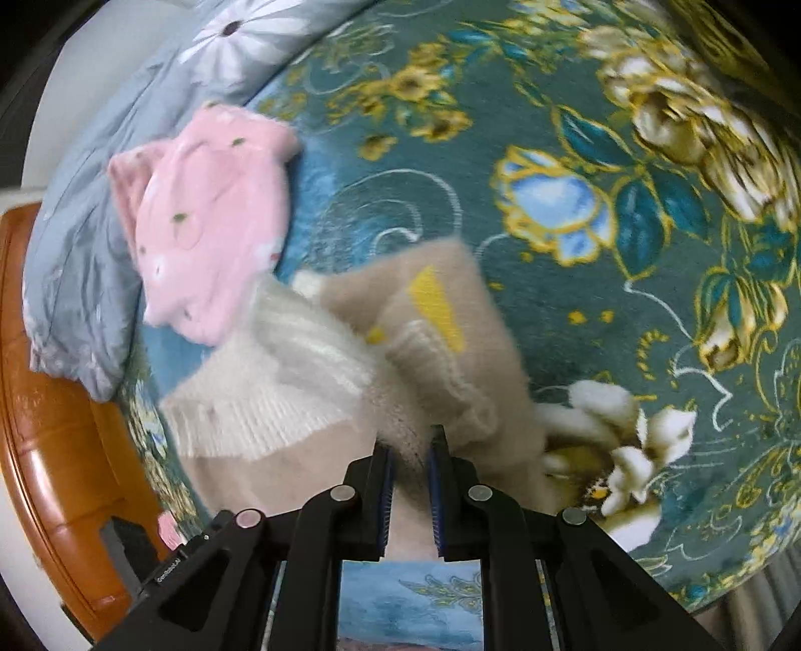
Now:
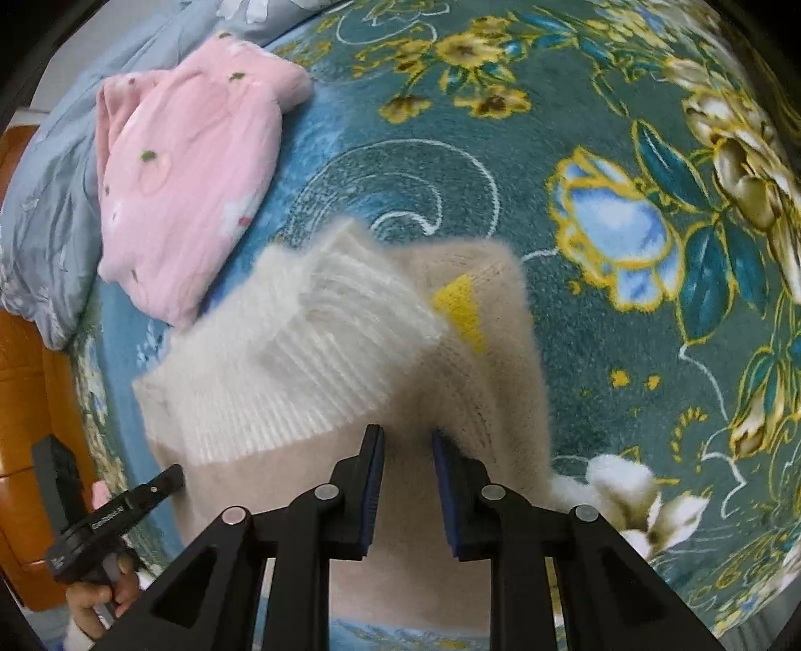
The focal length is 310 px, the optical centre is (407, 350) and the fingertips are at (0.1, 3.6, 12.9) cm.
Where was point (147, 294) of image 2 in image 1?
[203, 328]
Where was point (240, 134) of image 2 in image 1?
[254, 190]
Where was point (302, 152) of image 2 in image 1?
[308, 195]
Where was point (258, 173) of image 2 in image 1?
[277, 218]
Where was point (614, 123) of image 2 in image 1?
[537, 116]
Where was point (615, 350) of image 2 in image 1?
[567, 297]
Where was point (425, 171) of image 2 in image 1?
[401, 194]
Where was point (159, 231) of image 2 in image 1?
[206, 276]
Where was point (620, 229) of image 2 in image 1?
[554, 203]
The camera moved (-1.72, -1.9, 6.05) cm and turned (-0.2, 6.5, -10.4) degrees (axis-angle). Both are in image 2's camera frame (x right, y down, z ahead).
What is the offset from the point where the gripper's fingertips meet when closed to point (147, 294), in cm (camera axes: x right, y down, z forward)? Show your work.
In image 1: (203, 328)
Lens distortion: too large to triangulate
Depth by eye ≈ 20.1 cm
Right of the camera ≈ -23.4 cm
Down from the camera ≈ -5.1 cm
From the fingertips = (right, down, depth) − fingertips = (-23.4, -5.1, 20.1) − (0.1, 3.6, 12.9) = (-23.5, -8.7, 7.2) cm
Between the fingers? no
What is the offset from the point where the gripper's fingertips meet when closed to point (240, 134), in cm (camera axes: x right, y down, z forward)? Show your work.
In image 1: (254, 190)
Lens distortion: too large to triangulate
Depth by eye ≈ 16.5 cm
Right of the camera ≈ -12.6 cm
Down from the camera ≈ -16.3 cm
From the fingertips = (right, down, depth) − fingertips = (-12.6, -16.3, 16.5) − (0.1, 3.6, 12.9) = (-12.7, -19.9, 3.6) cm
Between the fingers? no
